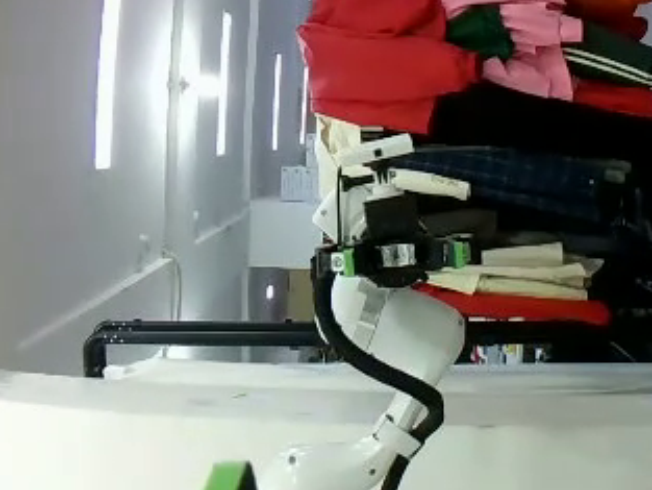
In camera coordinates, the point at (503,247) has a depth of 1.92 meters.
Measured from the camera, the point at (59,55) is 2.61 meters away.
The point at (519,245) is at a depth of 1.92 meters.
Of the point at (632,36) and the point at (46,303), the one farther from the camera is the point at (46,303).
